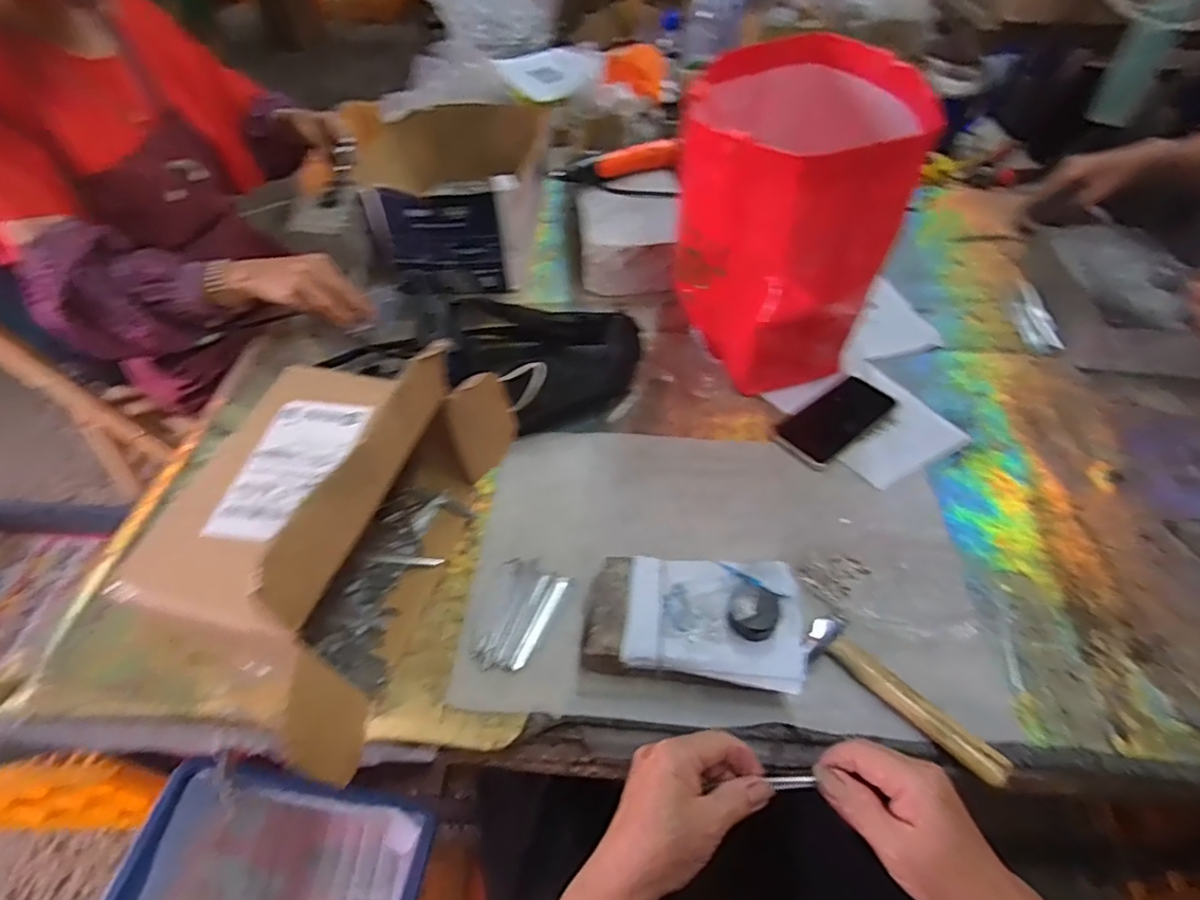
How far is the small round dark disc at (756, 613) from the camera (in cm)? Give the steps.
Edges: (754, 585), (754, 642)
True size parallel to the image plane: about 4.4 cm
Size in pixels = 642 - 585 = 57 px
Focal length: about 600 px
Distance = focal length * true size / size in pixels = 600 * 4.4 / 57 = 46.3 cm
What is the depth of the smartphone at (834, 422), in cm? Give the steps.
Edges: (791, 452), (876, 387)
True size parallel to the image plane: about 12.2 cm
Size in pixels = sqrt((876 - 791)^2 + (452 - 387)^2) = 107 px
Distance = focal length * true size / size in pixels = 600 * 12.2 / 107 = 68.4 cm
